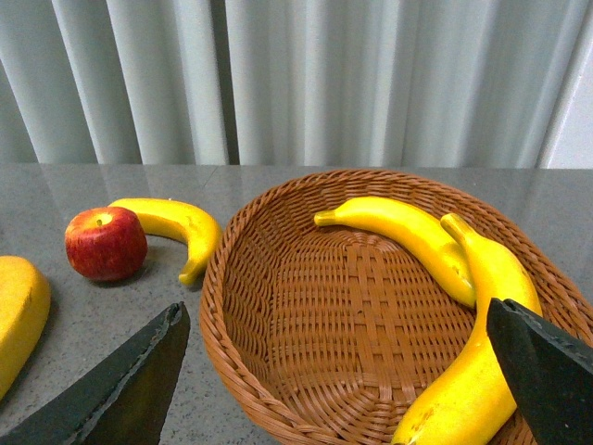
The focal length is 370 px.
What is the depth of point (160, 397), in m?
0.08
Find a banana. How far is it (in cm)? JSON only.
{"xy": [182, 222], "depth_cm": 39.2}
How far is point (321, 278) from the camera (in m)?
0.34
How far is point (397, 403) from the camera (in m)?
0.23
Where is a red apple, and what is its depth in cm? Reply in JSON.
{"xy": [106, 236], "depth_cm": 33.1}
